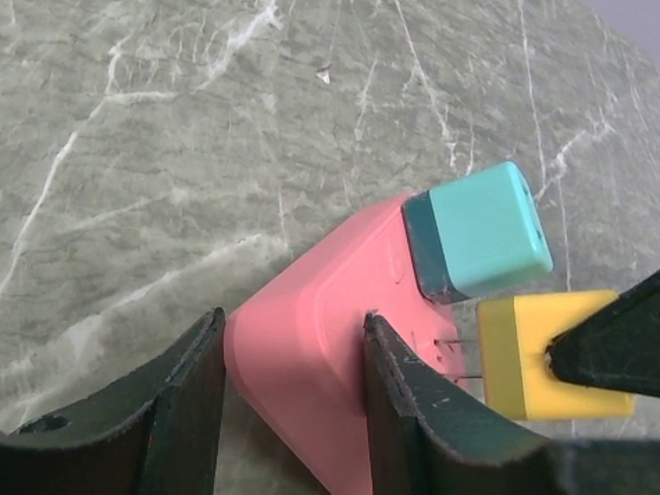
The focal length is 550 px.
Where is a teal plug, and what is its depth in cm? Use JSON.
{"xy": [478, 244], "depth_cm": 19.1}
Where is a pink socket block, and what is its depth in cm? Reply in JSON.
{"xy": [292, 341], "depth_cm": 13.2}
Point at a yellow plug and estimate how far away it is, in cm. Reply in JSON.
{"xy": [518, 326], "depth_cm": 17.7}
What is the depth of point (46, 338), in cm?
16.1
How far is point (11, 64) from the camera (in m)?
0.186
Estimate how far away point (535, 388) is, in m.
0.173
